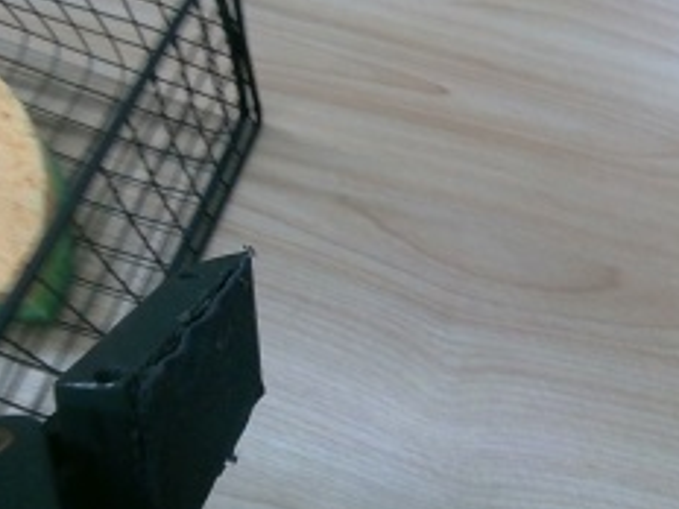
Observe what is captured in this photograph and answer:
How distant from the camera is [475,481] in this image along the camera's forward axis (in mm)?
180

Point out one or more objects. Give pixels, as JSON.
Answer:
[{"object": "basket wall", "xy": [133, 118]}]

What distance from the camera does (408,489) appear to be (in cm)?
18.0

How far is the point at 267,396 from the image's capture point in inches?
7.58

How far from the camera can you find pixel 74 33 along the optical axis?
0.822ft

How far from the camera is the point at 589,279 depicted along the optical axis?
0.205 m

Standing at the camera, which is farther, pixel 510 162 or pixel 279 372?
pixel 510 162

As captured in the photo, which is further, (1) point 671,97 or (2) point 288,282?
(1) point 671,97

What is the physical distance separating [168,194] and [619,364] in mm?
157

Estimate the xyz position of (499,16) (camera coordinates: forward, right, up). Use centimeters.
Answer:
(25.5, 6.6, 9.9)

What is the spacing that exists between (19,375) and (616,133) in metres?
0.214

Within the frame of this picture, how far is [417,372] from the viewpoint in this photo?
0.635 feet

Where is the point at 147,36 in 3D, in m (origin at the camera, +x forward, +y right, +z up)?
(0.250, -0.070, 0.082)

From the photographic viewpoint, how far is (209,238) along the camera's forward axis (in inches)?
8.45

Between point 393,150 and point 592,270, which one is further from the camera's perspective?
point 393,150

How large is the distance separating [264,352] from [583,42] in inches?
6.96

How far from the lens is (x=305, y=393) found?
19.2cm

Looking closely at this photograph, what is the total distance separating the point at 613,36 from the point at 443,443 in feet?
0.595
